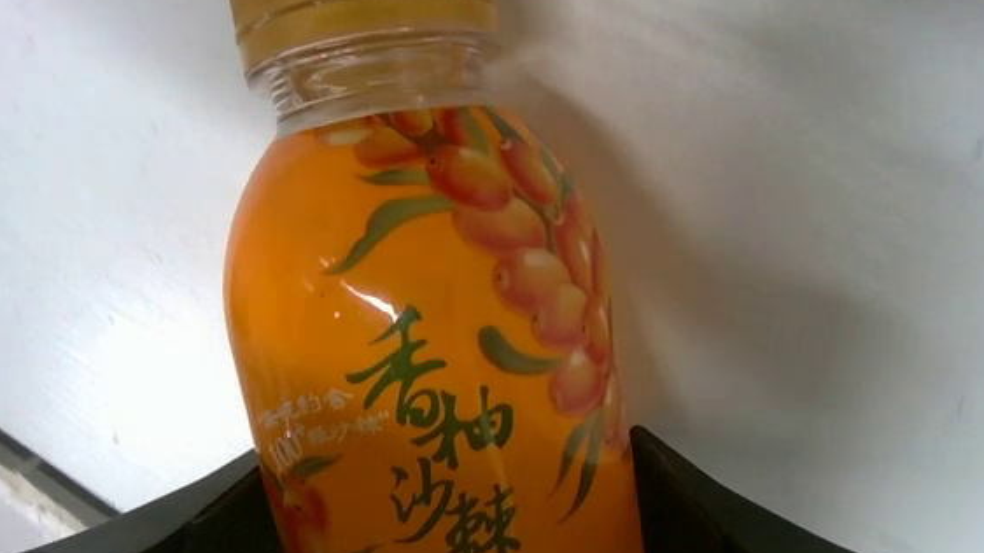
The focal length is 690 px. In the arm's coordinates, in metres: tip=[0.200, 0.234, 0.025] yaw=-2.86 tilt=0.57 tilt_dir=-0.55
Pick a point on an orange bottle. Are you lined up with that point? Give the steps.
Orange bottle: at (417, 293)
Going straight down, the gripper lands at: (472, 440)
Gap right in the image: about 0.011 m, ignoring height (the point only appears left of the landing spot because of the viewpoint)
Gap up in the image: about 0.049 m
Image right, in the arm's axes = (cos(yaw), sin(yaw)) = (cos(-2.86), sin(-2.86)) = (-0.961, -0.278)
Image up, in the arm's axes = (-sin(yaw), cos(yaw)) = (0.278, -0.961)
Move = gap right * image right + gap up * image up = 0.011 * (-0.961, -0.278) + 0.049 * (0.278, -0.961) = (0.003, -0.050) m
Goal = tip + move = (0.200, 0.234) + (0.003, -0.050) = (0.203, 0.184) m
Length of the move = sqrt(0.003^2 + (-0.050)^2) = 0.050 m
Lined up (within 0.02 m)? 0.050 >= 0.02, so no
